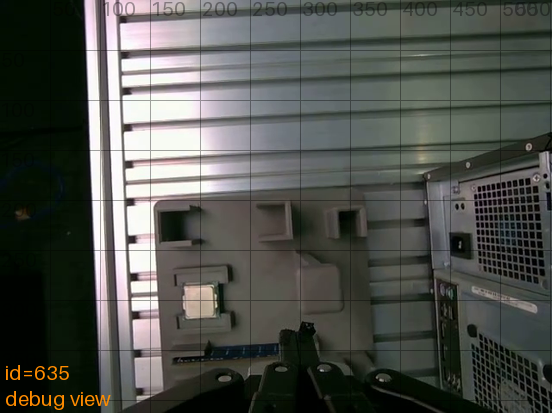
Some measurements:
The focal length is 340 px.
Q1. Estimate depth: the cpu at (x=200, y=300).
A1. Approximately 340 mm.

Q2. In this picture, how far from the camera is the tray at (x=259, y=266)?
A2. Approximately 354 mm.

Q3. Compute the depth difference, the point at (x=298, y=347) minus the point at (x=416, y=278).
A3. Approximately -226 mm.

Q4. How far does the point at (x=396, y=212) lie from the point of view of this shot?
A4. Approximately 364 mm.

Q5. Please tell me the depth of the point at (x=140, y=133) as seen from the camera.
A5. Approximately 367 mm.

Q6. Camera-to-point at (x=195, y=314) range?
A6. Approximately 339 mm.

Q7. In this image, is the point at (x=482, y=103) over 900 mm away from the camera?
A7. No.

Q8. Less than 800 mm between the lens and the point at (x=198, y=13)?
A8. Yes.

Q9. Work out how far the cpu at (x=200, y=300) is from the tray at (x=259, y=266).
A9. Approximately 68 mm.

